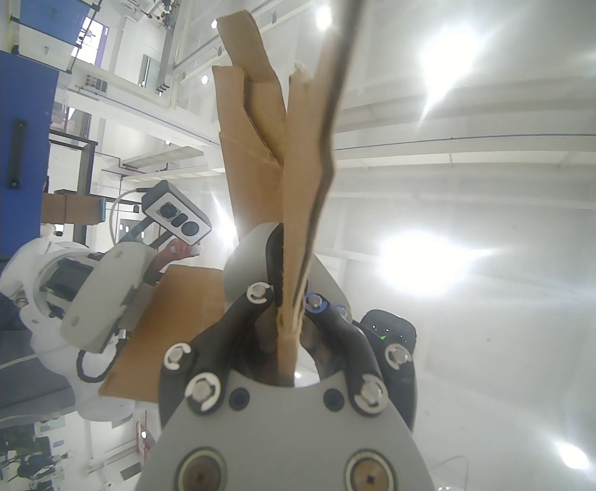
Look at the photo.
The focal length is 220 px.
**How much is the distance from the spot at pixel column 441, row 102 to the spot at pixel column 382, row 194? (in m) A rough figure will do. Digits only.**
1.7

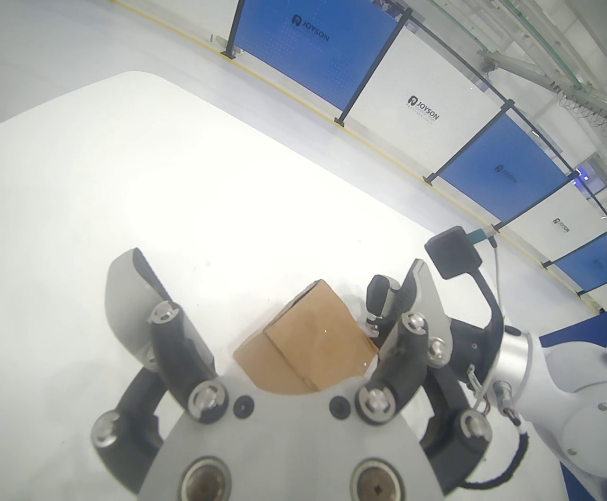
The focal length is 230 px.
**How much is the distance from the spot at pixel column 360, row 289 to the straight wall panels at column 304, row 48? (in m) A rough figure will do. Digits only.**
2.9

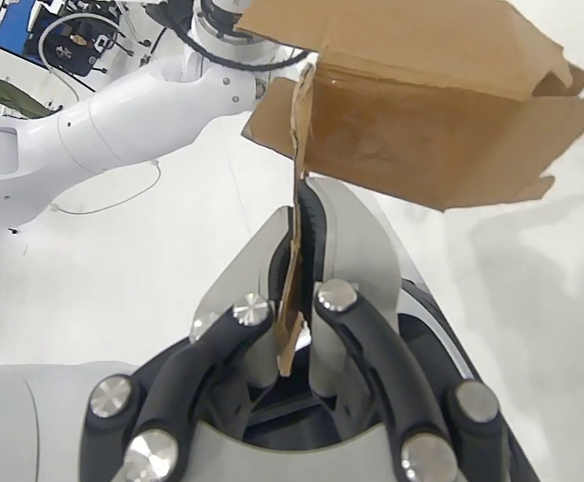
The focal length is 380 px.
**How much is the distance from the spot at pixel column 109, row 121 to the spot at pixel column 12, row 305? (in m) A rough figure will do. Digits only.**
4.2

